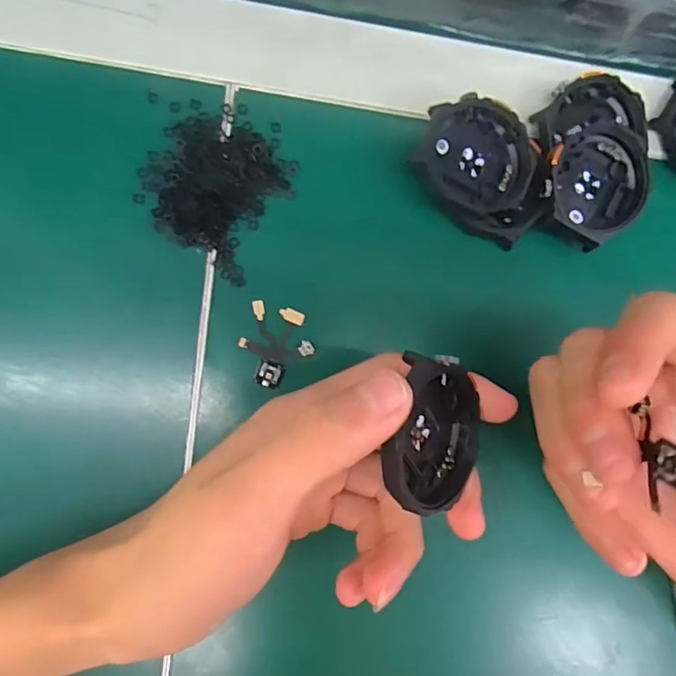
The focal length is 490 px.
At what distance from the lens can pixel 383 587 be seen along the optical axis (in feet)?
0.54

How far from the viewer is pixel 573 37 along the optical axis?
253 millimetres

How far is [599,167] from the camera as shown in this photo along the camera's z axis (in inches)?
9.43

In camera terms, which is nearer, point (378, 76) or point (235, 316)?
point (235, 316)

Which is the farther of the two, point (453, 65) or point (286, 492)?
point (453, 65)

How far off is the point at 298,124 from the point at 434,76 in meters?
0.08

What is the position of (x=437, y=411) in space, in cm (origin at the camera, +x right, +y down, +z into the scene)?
(3.4, 2.7, 17.2)

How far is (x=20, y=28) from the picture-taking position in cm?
21.1

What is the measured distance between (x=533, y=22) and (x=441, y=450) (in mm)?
211

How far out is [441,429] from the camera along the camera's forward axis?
173mm

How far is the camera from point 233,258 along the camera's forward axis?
8.52 inches

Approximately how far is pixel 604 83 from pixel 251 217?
17.7 centimetres

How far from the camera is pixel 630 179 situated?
0.790 ft

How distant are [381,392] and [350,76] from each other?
18.5 cm

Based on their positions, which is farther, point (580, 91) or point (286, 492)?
point (580, 91)

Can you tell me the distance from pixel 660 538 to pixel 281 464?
16.2 cm

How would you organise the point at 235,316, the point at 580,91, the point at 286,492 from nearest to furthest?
the point at 286,492 → the point at 235,316 → the point at 580,91

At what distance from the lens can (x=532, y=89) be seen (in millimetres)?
251

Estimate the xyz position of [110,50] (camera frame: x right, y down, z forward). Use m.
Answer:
(-0.102, -0.126, 0.221)

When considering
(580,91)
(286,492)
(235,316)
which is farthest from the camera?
(580,91)

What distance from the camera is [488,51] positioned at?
0.25m

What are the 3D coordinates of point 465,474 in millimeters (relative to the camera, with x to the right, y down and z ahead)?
(44, 49, 173)
